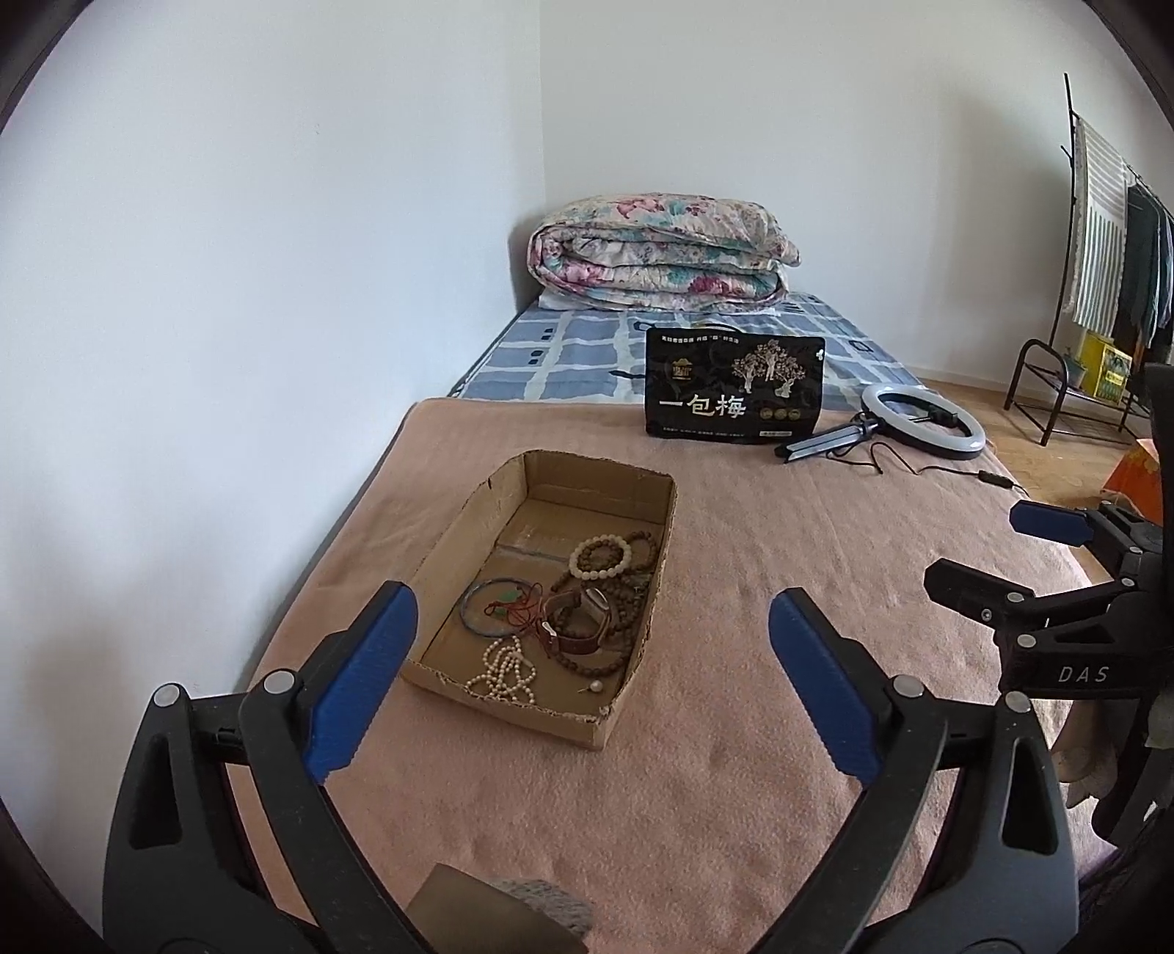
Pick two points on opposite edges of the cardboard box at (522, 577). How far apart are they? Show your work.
Physical span ≈ 18.6 cm
Endpoints: (432, 549), (649, 618)
Span in the image = sqrt((649 - 432)^2 + (618 - 549)^2) = 228 px
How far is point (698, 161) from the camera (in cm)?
131.9
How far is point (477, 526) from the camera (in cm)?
40.3
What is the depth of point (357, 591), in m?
0.378
